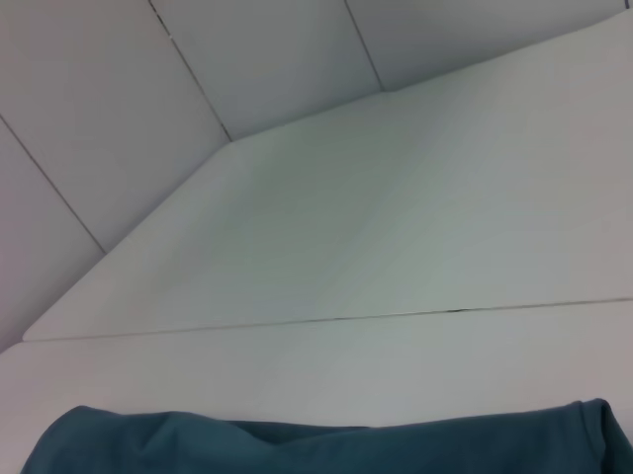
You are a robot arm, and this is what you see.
Of the two, point (x=33, y=215) and point (x=163, y=409), which is closest to the camera? -> Point (x=163, y=409).
Next: point (x=263, y=162) or point (x=366, y=382), which is closer to the camera? -> Point (x=366, y=382).
Estimate the camera's range to point (x=316, y=251). -> 25.8 in.
Tell me how far into the scene point (x=618, y=205) sits, measured from the camera. -> 18.6 in.
I want to know how far point (x=316, y=251) is from point (x=163, y=409). -> 8.9 in.
